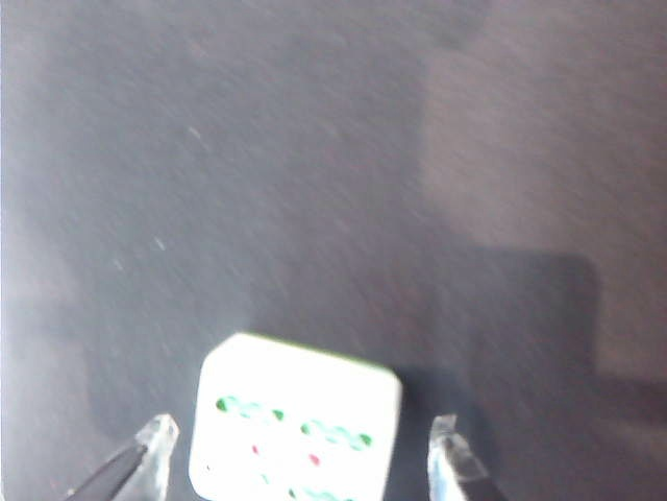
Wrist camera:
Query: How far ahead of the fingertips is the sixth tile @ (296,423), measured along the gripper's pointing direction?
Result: Approx. 0.011 meters
